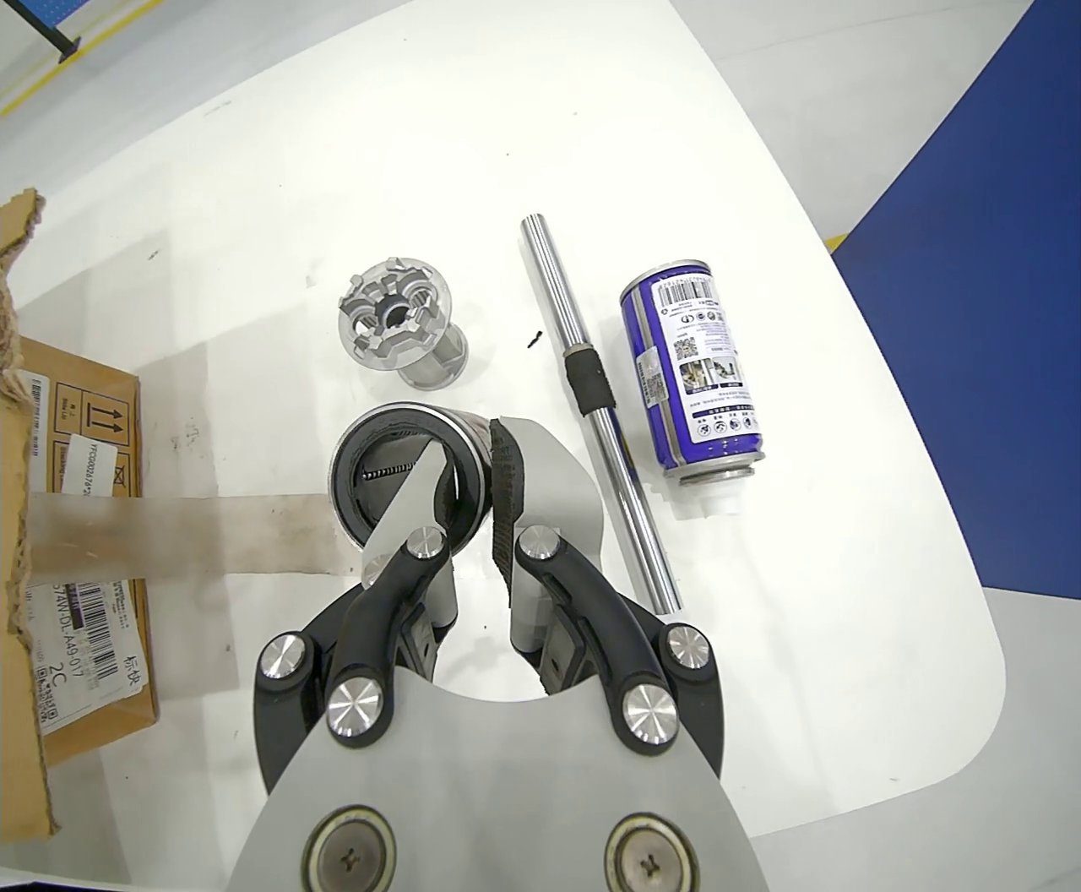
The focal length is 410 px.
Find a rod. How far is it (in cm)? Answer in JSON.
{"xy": [583, 367], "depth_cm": 20.5}
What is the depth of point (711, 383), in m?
0.16
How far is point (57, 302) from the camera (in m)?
0.32
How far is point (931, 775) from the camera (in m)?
0.16
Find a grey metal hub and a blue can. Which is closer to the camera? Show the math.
Grey metal hub: pixel (395, 307), depth ≈ 19.7 cm
Blue can: pixel (703, 419), depth ≈ 16.2 cm
Depths: 16.2 < 19.7
Closer to the camera: blue can
